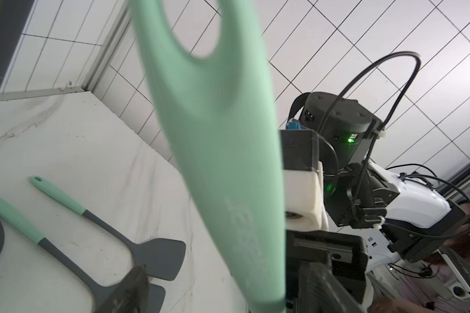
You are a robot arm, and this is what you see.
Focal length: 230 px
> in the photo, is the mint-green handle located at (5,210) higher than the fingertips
Yes.
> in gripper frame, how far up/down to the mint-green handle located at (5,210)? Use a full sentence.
The up/down move of the end effector in its own frame that lines it up with the mint-green handle located at (5,210) is 0.162 m down.
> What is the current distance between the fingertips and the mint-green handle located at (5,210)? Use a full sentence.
The gap from the gripper tips to the mint-green handle located at (5,210) is around 0.432 m.
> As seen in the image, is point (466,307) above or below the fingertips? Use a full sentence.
Point (466,307) appears below the fingertips in the image.
